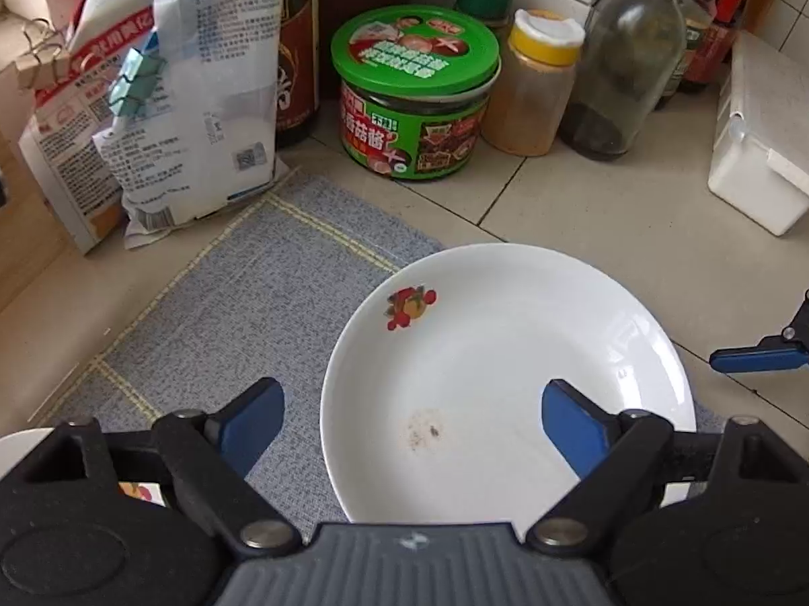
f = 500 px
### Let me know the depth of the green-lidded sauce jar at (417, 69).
It's about 10.6 in away.

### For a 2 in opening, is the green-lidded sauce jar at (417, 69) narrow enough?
No

